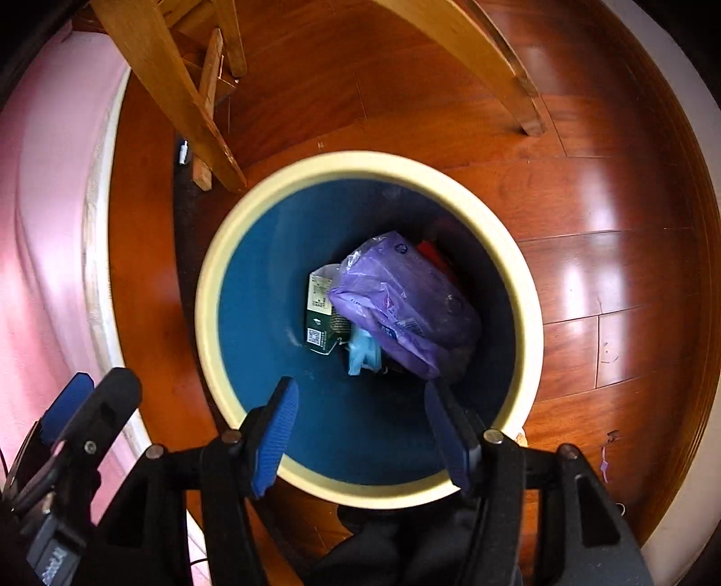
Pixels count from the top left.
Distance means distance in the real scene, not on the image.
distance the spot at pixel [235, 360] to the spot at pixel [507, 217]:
37.0 centimetres.
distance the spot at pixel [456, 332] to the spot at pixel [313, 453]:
17.0 centimetres.
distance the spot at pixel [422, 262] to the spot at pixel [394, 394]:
15.6 centimetres.
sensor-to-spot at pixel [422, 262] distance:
25.0 centimetres.
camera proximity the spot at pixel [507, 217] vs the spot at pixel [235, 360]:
The spot at pixel [235, 360].
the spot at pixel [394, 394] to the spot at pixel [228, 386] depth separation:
10.5 centimetres.
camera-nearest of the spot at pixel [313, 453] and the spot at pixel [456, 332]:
The spot at pixel [313, 453].
